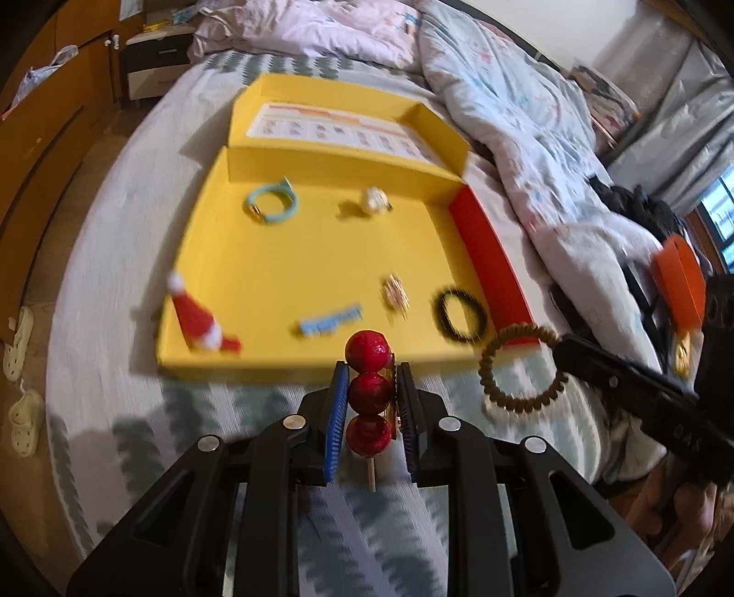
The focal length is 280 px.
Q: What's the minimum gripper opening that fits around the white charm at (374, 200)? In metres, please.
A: about 0.033 metres
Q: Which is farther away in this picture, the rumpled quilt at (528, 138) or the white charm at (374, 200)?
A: the rumpled quilt
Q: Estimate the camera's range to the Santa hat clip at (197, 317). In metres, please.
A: about 0.181 metres
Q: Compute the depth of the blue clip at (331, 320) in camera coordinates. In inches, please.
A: about 9.5 inches
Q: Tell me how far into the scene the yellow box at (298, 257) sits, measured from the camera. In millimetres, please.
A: about 277 millimetres
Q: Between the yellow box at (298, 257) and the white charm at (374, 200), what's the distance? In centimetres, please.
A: about 11.0 centimetres
